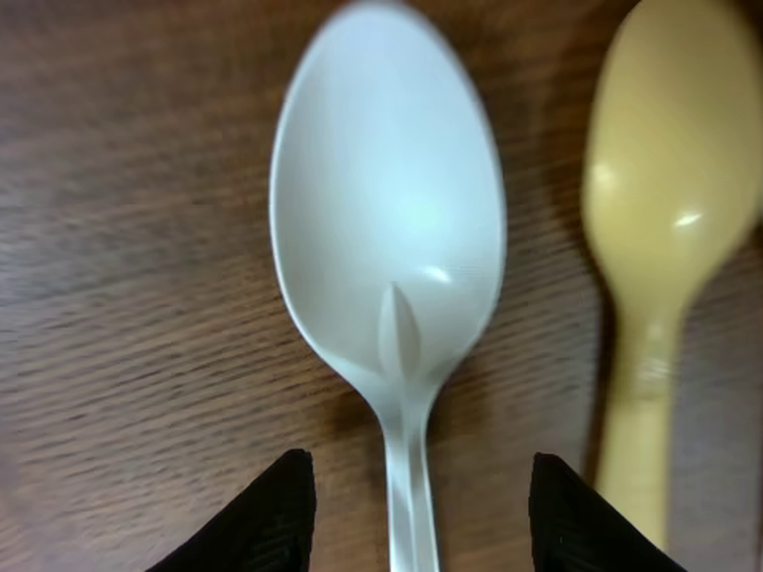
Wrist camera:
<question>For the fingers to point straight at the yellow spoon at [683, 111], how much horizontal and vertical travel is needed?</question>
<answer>I'd say 0.044 meters right and 0.062 meters up.</answer>
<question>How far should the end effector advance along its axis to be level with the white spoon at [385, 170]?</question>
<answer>Something like 0.013 meters.</answer>
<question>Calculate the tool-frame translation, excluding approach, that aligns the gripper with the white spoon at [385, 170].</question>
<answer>It needs 0.006 meters left and 0.053 meters up.</answer>
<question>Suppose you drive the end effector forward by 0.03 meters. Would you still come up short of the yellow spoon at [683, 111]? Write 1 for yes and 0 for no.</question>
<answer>0</answer>
